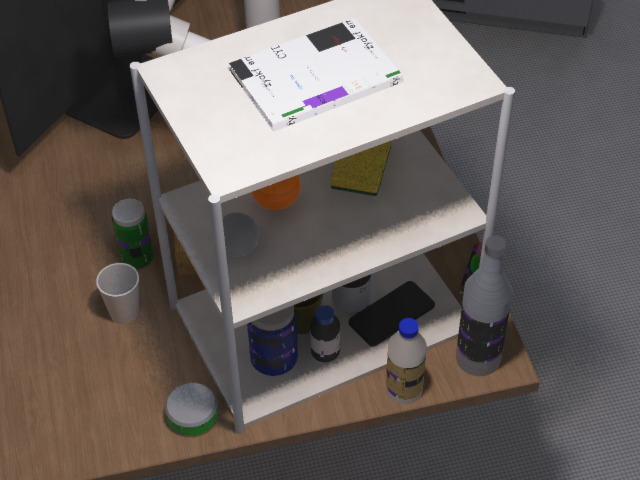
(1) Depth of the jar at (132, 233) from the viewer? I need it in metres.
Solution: approx. 2.16 metres
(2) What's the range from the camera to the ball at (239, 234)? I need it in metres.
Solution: approx. 1.84 metres
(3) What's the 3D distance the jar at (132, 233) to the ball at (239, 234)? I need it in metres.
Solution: approx. 0.38 metres
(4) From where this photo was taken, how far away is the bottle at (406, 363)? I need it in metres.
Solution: approx. 1.97 metres
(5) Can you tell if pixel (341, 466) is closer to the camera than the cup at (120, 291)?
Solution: nope
